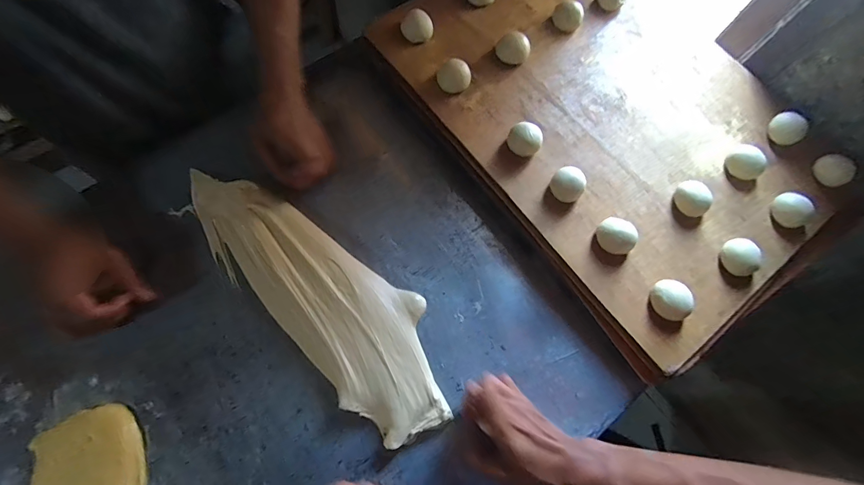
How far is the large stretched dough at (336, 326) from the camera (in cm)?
47.4
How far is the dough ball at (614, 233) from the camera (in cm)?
47.3
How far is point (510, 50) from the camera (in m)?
0.54
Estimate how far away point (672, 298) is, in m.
0.44
